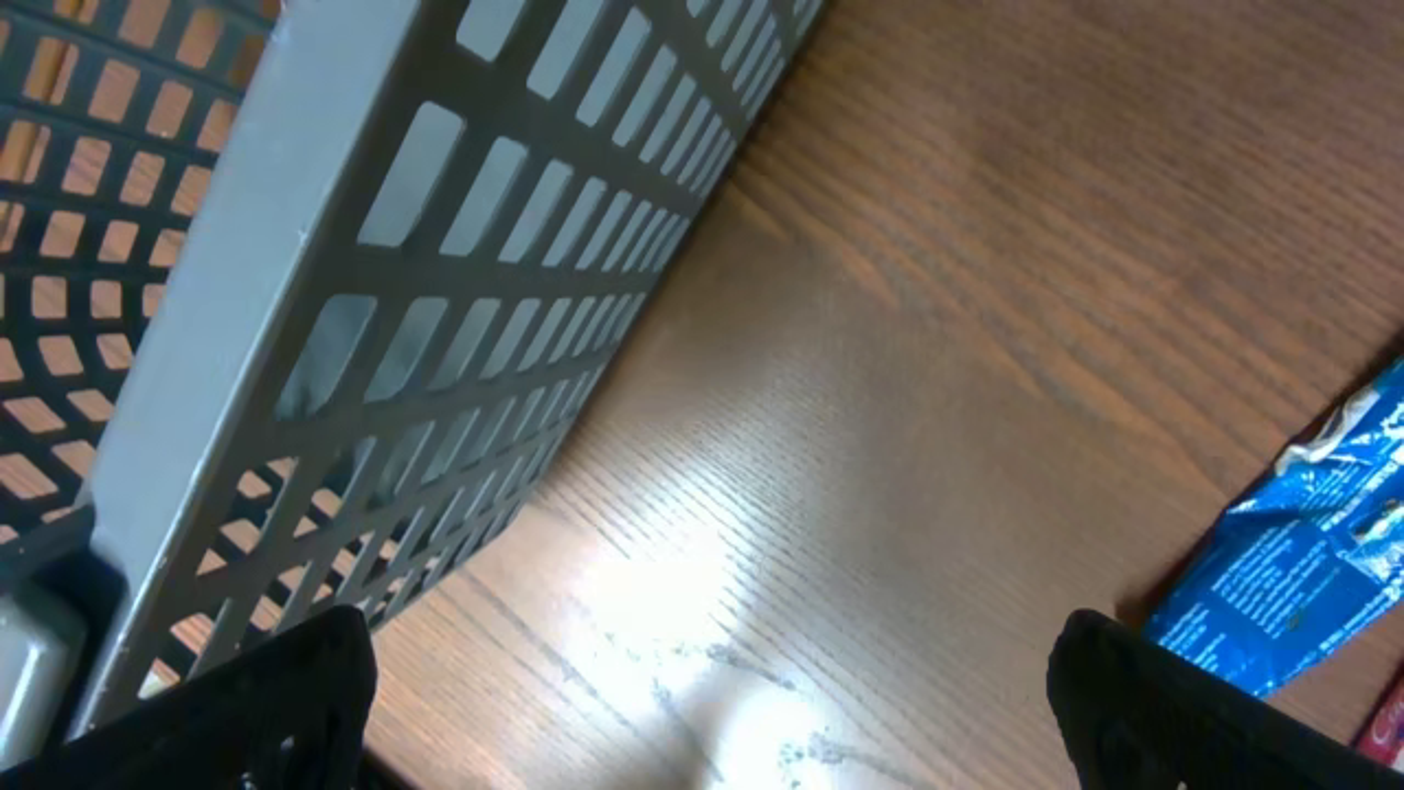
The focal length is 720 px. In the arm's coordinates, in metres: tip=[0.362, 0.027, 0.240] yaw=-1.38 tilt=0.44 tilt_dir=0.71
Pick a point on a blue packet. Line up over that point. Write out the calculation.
Blue packet: at (1295, 578)
Going straight down, the gripper lands at: (827, 430)
Error right in the picture ≈ 0.184 m
Error up in the picture ≈ -0.049 m
Picture right, in the arm's axes = (cos(yaw), sin(yaw)) = (cos(-1.38), sin(-1.38)) = (0.190, -0.982)
Picture up, in the arm's axes = (-sin(yaw), cos(yaw)) = (0.982, 0.190)
Move = error right × picture right + error up × picture up = 0.184 × (0.190, -0.982) + (-0.049) × (0.982, 0.190) = (-0.013, -0.190) m
New position = tip + move = (0.362, 0.027) + (-0.013, -0.190) = (0.349, -0.163) m
Length of the move = √((-0.013)² + (-0.190)²) = 0.190 m
Lined up before moving (within 0.02 m)? 0.190 ≥ 0.02, so no
